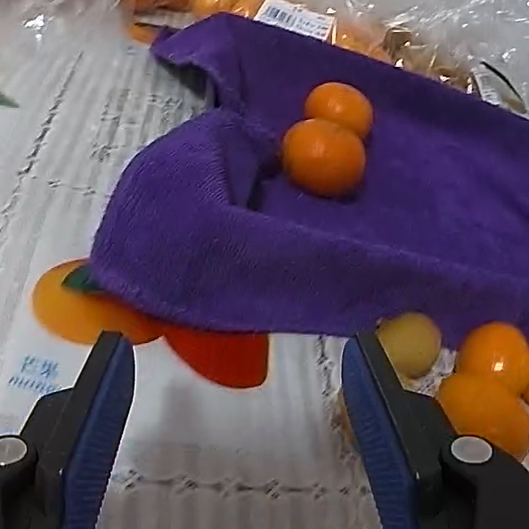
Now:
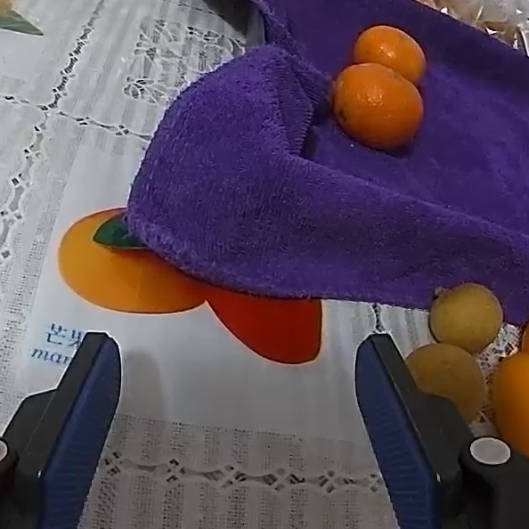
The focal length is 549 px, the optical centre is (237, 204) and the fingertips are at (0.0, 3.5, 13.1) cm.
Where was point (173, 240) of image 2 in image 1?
[128, 283]
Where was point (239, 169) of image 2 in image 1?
[187, 222]
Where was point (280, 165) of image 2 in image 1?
[224, 216]
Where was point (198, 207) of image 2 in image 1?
[151, 256]
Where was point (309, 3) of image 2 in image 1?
[261, 66]
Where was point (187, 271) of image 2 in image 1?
[142, 309]
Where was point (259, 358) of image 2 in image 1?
[210, 383]
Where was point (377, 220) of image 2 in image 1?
[312, 260]
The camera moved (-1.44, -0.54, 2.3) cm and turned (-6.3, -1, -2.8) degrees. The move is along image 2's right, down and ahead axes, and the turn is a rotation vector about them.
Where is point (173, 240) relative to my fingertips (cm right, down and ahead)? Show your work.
In image 1: (128, 283)
Lens distortion: small
Without the rotation = (128, 283) rotated by (6.3, 1, 2.8) degrees = (137, 217)
Parallax in x = 137 - 173 = -36 px
Pixels from centre = 137 - 237 = -100 px
Depth = (focal length * move right - pixels from centre * move ahead) / parallax = (549 * (-1.44) - (-100) * 2.3) / (-36) = (-790.56 - (-230)) / (-36) = -560.56 / (-36) = 15.6 cm
Right of the camera = (x - centre x) * depth / focal length = (173 - 237) * 15.6 / 549 = -1.8 cm
Down from the camera = (y - centre y) * depth / focal length = (240 - 204) * 15.6 / 549 = 1.0 cm
Offset = (right, down, depth) - fingertips = (-1.8, 1.0, 15.6) - (0.0, 3.5, 13.1) = (-1.8, -2.5, 2.5) cm
Between the fingers? no
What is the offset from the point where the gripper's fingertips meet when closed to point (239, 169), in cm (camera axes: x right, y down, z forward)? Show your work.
In image 1: (187, 222)
Lens distortion: small
Without the rotation = (187, 222) rotated by (6.3, 1, 2.8) degrees = (197, 159)
Parallax in x = 197 - 239 = -42 px
Pixels from centre = 197 - 237 = -40 px
Depth = (focal length * move right - pixels from centre * move ahead) / parallax = (549 * (-1.44) - (-40) * 2.3) / (-42) = (-790.56 - (-92)) / (-42) = -698.56 / (-42) = 16.6 cm
Right of the camera = (x - centre x) * depth / focal length = (239 - 237) * 16.6 / 549 = 0.1 cm
Down from the camera = (y - centre y) * depth / focal length = (169 - 204) * 16.6 / 549 = -1.1 cm
Offset = (right, down, depth) - fingertips = (0.1, -1.1, 16.6) - (0.0, 3.5, 13.1) = (0.1, -4.6, 3.5) cm
Between the fingers? no
